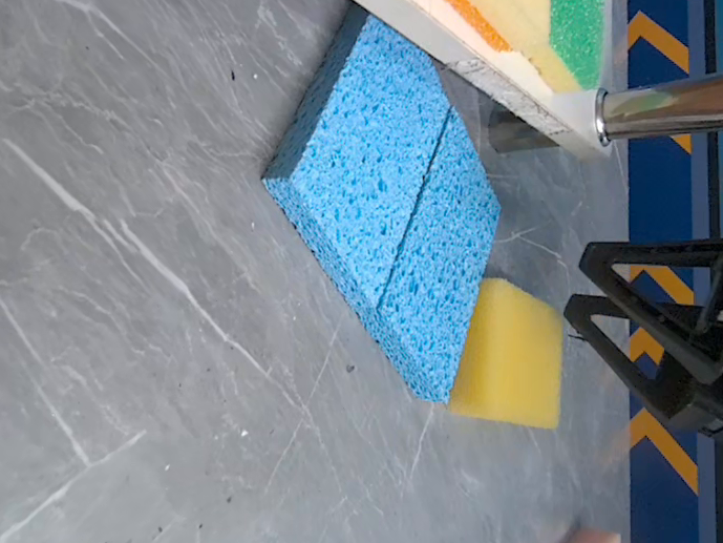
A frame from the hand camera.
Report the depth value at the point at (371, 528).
The camera is 12.8 in from the point at (371, 528).
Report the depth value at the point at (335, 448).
The camera is 11.9 in from the point at (335, 448).
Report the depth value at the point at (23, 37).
The camera is 7.1 in from the point at (23, 37).
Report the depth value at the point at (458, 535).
The camera is 15.8 in from the point at (458, 535).
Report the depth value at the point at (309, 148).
The camera is 10.3 in from the point at (309, 148).
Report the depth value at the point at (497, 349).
The camera is 15.4 in from the point at (497, 349).
